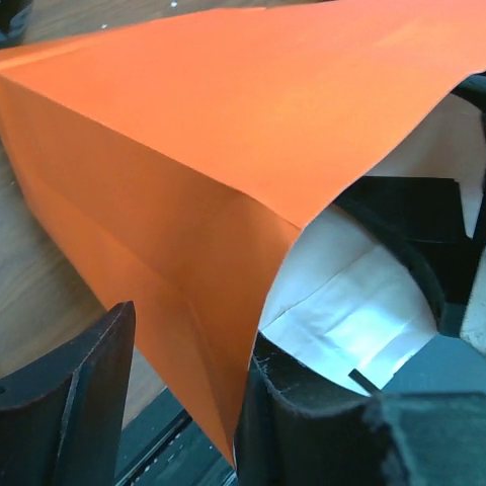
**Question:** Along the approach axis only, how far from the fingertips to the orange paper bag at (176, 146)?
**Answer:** The orange paper bag at (176, 146) is 0.013 meters ahead.

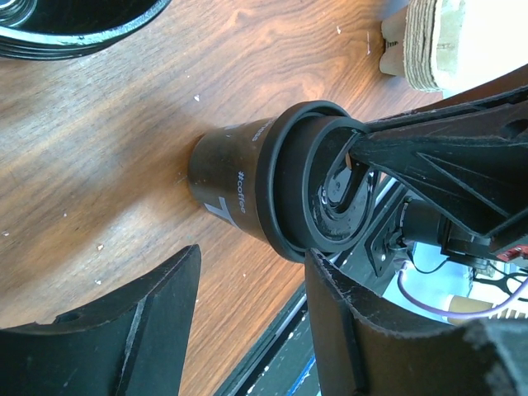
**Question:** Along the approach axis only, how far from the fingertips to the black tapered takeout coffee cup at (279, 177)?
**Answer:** The black tapered takeout coffee cup at (279, 177) is 0.029 meters ahead.

